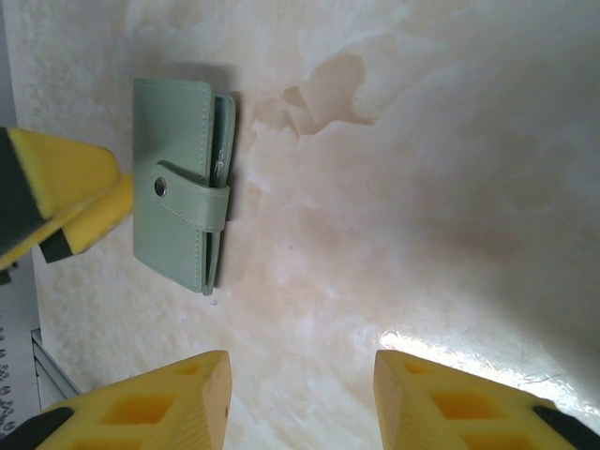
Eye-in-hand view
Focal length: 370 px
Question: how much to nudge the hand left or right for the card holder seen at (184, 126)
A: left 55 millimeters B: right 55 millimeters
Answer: A

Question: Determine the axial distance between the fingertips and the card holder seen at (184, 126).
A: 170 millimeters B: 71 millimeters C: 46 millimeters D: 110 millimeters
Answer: D

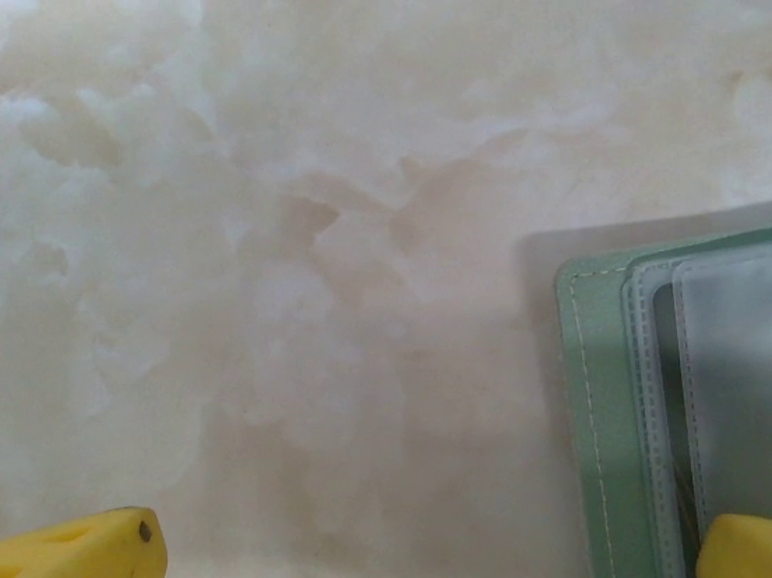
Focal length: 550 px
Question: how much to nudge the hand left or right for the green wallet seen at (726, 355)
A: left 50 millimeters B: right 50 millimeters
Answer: B

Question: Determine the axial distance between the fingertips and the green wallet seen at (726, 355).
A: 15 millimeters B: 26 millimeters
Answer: A

